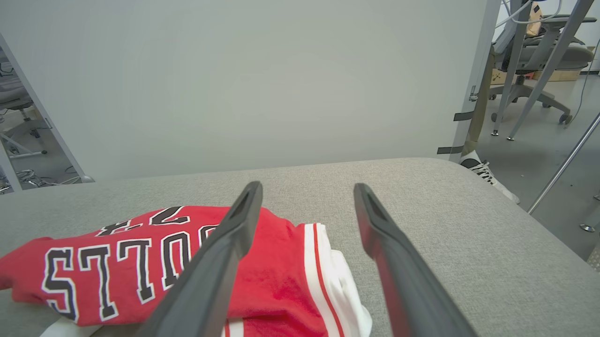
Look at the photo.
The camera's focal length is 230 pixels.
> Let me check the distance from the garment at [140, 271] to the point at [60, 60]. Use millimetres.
738 mm.
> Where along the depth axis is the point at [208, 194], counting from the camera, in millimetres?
380 mm.
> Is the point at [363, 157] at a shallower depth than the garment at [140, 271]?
No.
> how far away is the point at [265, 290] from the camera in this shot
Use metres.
0.199 m.
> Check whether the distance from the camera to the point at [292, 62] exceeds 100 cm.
No.
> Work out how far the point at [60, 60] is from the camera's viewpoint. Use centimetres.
57.0 cm.
